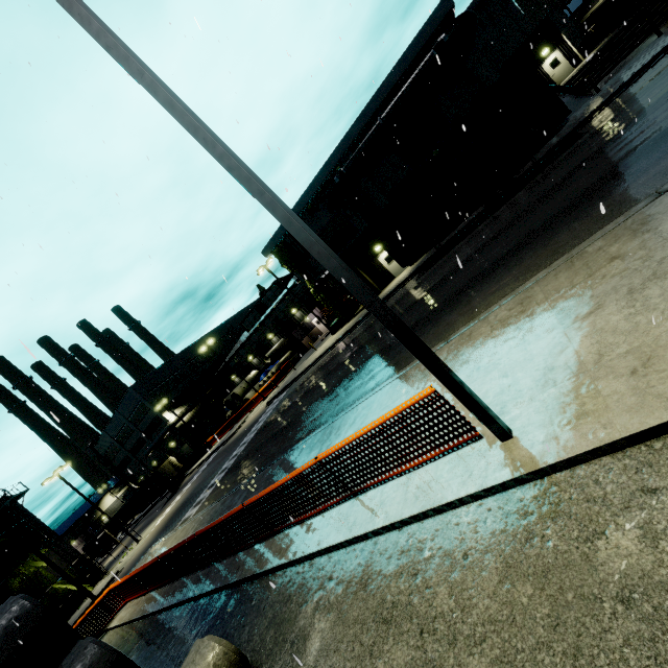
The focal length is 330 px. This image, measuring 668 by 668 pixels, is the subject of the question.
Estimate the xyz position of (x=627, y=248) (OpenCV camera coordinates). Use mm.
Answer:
(5110, -1479, 5809)

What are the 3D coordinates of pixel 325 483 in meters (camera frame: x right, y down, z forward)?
(-0.18, 3.06, 6.83)

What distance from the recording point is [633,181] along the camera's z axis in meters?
8.28

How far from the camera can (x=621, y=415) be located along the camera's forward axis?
11.8ft

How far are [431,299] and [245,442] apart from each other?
19840 mm

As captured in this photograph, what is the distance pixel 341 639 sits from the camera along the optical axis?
4.45m

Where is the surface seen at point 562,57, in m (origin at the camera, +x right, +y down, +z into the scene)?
(20.45, -24.76, 29.95)

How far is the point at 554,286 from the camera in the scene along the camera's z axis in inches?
267

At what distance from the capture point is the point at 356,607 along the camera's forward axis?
466 centimetres

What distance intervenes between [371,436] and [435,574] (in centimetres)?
216

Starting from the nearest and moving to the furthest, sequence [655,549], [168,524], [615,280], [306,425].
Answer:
[655,549] < [615,280] < [306,425] < [168,524]

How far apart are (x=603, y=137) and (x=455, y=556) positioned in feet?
54.7

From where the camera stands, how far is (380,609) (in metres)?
4.33

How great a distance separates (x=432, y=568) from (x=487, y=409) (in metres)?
2.13

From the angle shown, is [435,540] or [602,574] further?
[435,540]

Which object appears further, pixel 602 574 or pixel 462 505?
pixel 462 505

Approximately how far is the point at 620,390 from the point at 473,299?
732cm

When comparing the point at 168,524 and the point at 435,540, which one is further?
the point at 168,524

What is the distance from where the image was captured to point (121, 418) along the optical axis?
54.2 metres

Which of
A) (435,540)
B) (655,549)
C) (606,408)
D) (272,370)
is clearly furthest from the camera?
(272,370)

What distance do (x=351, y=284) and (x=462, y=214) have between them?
18194 mm

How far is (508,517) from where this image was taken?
3.90 m

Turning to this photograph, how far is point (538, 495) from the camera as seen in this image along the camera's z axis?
3.82 meters
